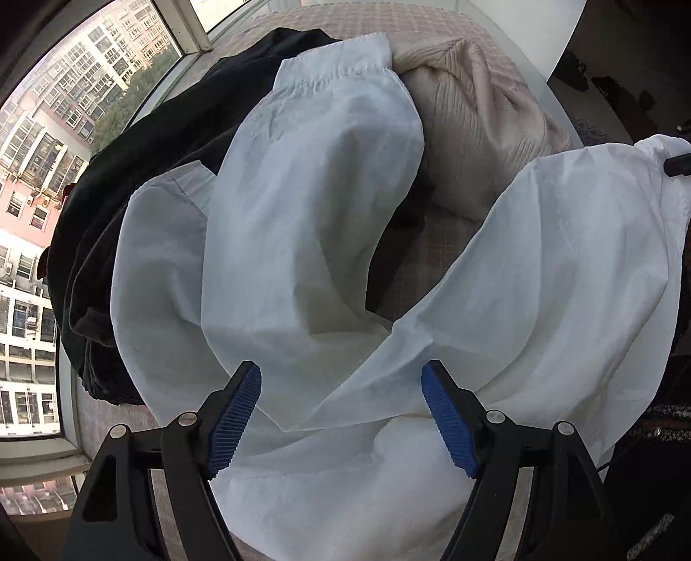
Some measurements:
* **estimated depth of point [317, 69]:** 16.1 cm
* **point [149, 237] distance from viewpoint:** 12.9 cm
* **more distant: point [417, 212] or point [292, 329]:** point [417, 212]
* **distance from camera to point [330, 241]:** 12.2 cm
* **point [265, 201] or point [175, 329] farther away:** point [175, 329]
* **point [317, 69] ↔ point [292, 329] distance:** 20.5 cm
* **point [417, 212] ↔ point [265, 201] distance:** 9.7 cm
